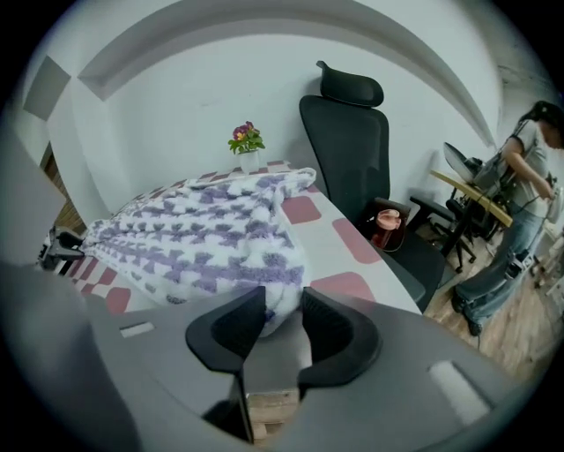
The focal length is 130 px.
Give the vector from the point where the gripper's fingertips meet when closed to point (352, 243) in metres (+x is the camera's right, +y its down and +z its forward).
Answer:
(0.087, -0.029, 0.038)

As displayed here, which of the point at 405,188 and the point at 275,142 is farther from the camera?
the point at 405,188

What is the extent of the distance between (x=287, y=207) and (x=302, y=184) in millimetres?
83

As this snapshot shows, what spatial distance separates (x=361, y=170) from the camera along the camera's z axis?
530 millimetres

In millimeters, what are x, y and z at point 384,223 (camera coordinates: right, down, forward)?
(427, 5, 489)

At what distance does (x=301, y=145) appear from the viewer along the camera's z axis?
1.991 ft

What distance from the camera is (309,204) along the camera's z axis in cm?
21.7

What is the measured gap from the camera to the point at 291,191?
241 mm

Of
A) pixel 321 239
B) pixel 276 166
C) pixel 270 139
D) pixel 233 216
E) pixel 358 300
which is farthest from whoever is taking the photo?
pixel 270 139

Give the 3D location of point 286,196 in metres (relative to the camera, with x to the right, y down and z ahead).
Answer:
(0.004, -0.046, 0.229)

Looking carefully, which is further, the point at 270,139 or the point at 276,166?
the point at 270,139

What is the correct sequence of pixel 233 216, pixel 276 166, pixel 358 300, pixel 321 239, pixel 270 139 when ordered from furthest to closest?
pixel 270 139 > pixel 276 166 > pixel 233 216 > pixel 321 239 > pixel 358 300

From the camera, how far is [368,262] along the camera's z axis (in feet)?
0.40

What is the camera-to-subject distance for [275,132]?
56.1cm

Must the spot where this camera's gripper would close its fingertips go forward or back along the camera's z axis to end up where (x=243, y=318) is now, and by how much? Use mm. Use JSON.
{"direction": "back", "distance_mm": 35}

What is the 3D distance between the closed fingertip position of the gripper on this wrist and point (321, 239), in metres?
0.08

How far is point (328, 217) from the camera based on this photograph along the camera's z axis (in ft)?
0.61

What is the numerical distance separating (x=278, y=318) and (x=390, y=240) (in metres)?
0.67

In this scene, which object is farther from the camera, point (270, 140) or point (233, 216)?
point (270, 140)

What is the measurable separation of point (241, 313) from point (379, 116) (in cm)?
87.4

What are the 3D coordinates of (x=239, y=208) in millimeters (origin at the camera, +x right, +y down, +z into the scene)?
(-70, -22, 201)

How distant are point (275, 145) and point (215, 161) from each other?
1.017 ft

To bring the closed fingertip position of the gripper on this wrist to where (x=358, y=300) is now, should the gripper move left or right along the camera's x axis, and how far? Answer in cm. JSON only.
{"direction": "right", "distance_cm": 5.4}

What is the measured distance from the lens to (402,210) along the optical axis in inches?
17.78

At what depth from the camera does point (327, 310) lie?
69 millimetres

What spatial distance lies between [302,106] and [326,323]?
561 mm

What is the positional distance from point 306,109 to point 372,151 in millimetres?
369
